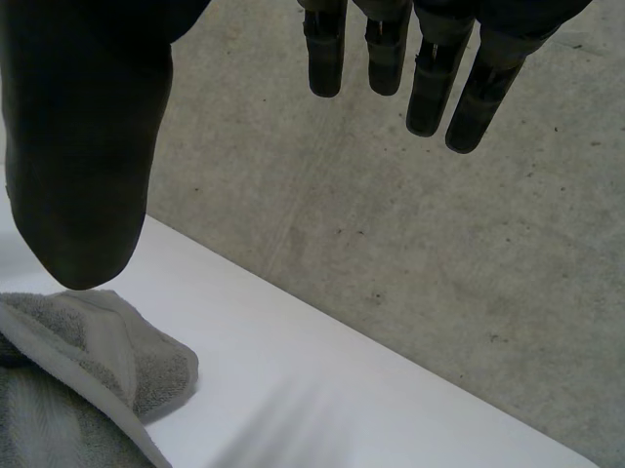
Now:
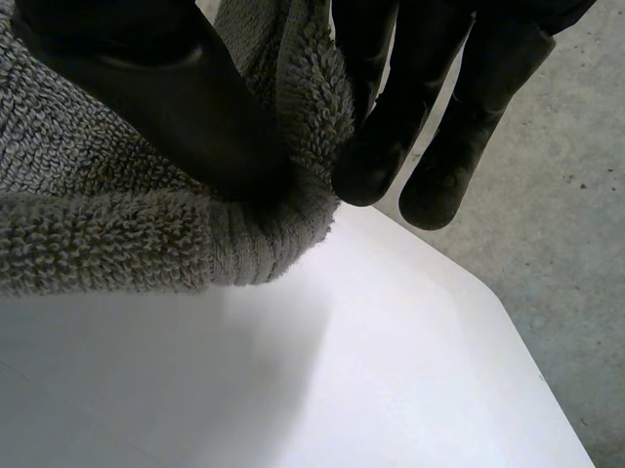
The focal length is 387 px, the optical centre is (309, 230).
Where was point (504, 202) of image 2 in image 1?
[597, 377]
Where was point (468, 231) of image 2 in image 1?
[565, 408]
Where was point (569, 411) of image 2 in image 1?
out of view
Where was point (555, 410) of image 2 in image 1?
out of view
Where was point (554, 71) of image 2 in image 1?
[613, 253]
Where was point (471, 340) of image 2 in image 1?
out of view
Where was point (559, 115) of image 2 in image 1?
out of view
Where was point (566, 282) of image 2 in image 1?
out of view
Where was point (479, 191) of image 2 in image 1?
[567, 367]
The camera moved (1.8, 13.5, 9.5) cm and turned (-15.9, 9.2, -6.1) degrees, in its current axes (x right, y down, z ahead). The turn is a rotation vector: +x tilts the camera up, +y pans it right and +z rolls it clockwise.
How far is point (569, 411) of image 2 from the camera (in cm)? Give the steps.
Match in image 1: out of view, so can't triangulate
Depth ≈ 70.9 cm
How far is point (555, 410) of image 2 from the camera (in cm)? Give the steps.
Match in image 1: out of view, so can't triangulate
Depth ≈ 38.2 cm
